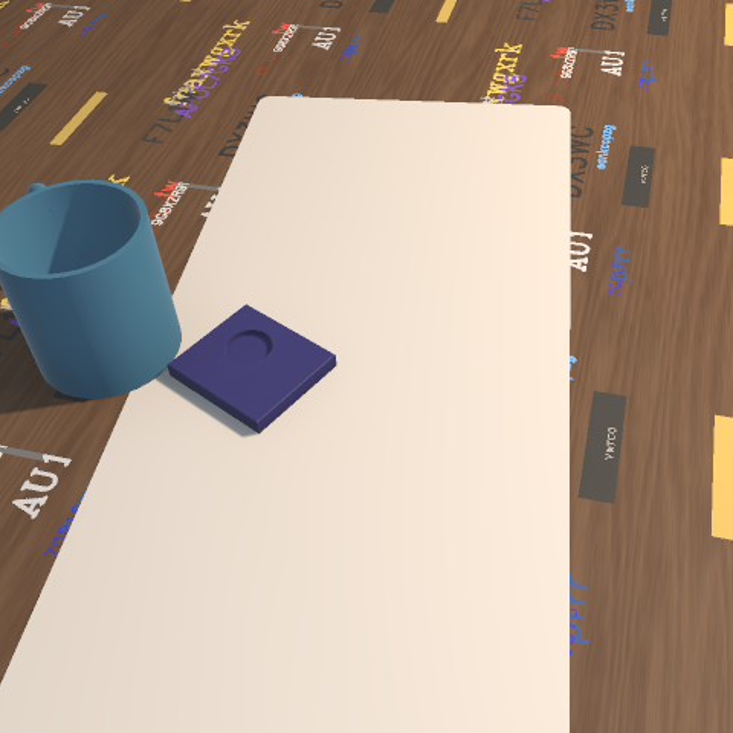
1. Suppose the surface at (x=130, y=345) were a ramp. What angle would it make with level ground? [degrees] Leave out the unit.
90
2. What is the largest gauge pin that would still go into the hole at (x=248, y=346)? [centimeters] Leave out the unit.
2.3
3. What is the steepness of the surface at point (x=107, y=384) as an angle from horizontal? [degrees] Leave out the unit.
90
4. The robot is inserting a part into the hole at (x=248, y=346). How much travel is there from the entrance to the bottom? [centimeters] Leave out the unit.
0.3
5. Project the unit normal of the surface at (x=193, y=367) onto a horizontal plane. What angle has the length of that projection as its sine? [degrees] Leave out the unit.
0
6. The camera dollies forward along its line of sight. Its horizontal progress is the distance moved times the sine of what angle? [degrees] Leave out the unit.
44
